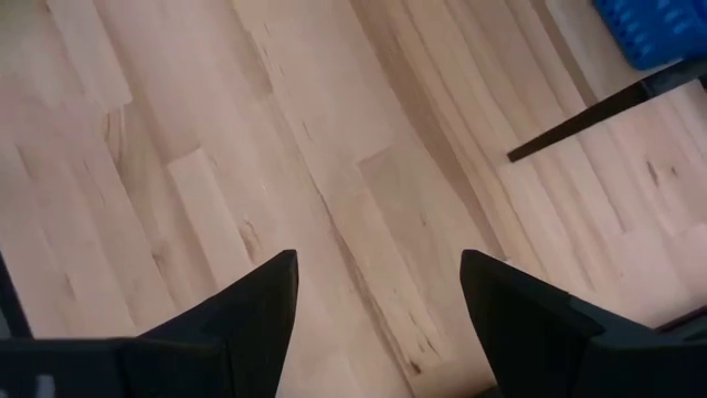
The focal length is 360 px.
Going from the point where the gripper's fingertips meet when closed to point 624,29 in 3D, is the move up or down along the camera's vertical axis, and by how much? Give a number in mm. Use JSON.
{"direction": "up", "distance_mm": 116}

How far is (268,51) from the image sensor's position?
37.8cm

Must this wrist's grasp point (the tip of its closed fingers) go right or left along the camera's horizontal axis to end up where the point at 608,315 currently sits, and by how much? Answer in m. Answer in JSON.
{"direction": "right", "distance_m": 0.038}

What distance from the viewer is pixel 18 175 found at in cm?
38.3

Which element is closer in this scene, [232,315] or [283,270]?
[232,315]

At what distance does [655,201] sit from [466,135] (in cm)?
19.5

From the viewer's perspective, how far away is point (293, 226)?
1.197ft

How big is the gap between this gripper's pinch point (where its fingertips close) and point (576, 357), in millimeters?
56

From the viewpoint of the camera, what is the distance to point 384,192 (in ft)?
1.189

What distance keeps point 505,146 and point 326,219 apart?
194 millimetres

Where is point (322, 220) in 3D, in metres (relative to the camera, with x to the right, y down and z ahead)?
(-0.029, 0.019, 0.364)

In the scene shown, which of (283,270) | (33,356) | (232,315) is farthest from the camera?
(283,270)

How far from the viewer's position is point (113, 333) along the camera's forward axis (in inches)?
14.44

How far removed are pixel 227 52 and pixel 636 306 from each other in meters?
0.485

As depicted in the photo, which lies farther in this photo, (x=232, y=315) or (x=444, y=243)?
(x=444, y=243)

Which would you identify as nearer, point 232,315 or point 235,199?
point 232,315

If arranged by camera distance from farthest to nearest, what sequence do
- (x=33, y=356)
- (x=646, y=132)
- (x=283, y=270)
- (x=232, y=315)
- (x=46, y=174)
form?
(x=46, y=174), (x=646, y=132), (x=283, y=270), (x=232, y=315), (x=33, y=356)

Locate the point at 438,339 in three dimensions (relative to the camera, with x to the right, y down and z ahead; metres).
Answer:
(0.085, 0.135, 0.350)

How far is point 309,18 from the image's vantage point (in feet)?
1.241

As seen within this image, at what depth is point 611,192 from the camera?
0.352 m

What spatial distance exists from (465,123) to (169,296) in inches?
13.77

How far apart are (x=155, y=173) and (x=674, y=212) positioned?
0.524 meters

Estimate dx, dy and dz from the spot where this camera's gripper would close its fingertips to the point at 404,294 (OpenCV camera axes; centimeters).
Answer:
(4.3, 7.3, 24.6)

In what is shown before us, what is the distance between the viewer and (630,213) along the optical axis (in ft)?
1.147

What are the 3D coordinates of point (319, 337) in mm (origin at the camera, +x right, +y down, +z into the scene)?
(-31, 135, 356)

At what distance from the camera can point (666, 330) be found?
33.8 cm

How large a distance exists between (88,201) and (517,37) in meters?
0.479
